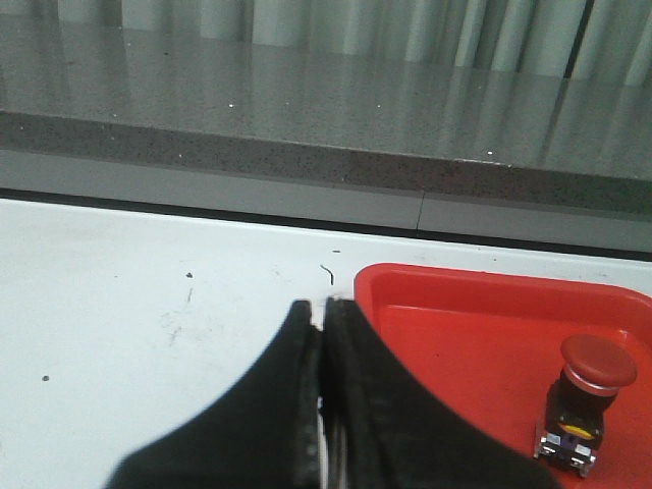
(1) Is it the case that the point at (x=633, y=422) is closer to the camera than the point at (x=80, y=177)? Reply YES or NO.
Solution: YES.
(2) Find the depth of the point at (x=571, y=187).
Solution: Approximately 0.517 meters.
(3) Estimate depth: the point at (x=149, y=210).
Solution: Approximately 0.548 meters.
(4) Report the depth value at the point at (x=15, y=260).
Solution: Approximately 0.438 meters.
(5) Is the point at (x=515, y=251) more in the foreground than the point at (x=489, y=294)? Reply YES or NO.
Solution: NO.
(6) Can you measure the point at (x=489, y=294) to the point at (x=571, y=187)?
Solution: Approximately 0.175 meters.
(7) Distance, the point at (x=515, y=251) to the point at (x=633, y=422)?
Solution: Approximately 0.234 meters.
